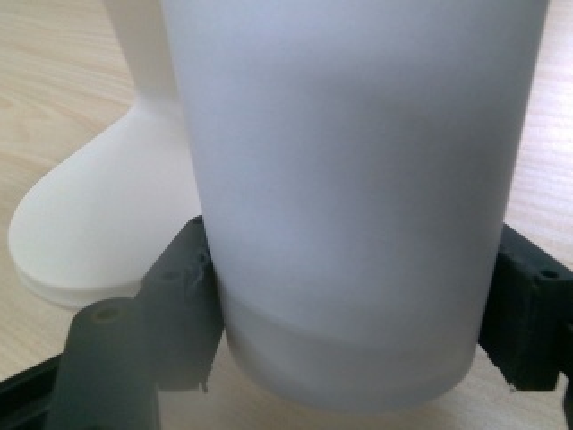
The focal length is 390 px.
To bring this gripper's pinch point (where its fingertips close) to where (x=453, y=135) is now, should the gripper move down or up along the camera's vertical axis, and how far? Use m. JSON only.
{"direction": "up", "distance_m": 0.017}

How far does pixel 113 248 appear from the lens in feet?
0.516

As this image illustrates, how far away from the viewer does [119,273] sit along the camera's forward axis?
0.148m

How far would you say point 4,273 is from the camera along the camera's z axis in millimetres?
166

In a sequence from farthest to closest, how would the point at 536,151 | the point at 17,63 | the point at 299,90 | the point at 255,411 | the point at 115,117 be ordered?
the point at 17,63 > the point at 115,117 > the point at 536,151 > the point at 255,411 > the point at 299,90

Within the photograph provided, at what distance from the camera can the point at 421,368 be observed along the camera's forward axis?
70 millimetres

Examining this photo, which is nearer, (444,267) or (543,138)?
(444,267)

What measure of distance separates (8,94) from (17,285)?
195mm

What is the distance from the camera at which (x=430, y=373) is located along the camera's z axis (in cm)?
7.1

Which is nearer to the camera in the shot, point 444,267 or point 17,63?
point 444,267

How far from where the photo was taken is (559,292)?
65 millimetres

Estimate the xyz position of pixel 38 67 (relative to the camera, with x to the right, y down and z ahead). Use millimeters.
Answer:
(-197, -118, 317)

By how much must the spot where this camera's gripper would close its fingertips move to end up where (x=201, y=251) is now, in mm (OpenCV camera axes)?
(-32, 1, -31)

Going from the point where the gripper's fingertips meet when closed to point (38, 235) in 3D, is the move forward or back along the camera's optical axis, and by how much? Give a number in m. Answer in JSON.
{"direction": "forward", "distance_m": 0.054}

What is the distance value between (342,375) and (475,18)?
0.192 ft

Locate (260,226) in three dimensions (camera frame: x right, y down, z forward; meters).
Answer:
(-0.004, 0.002, 0.060)

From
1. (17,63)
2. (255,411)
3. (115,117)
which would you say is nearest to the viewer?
(255,411)

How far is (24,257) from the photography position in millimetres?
159

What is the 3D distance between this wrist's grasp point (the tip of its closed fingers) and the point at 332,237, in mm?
56

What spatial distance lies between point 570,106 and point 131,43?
9.17 inches

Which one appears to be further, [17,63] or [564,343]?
[17,63]

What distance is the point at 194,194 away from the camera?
174 millimetres

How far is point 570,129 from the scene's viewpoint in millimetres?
188

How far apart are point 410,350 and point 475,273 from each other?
1.7 centimetres

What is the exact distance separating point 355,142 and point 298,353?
40 mm

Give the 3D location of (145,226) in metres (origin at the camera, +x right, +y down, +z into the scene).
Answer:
(-0.058, 0.005, 0.163)

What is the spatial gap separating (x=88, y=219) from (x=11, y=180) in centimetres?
7.8
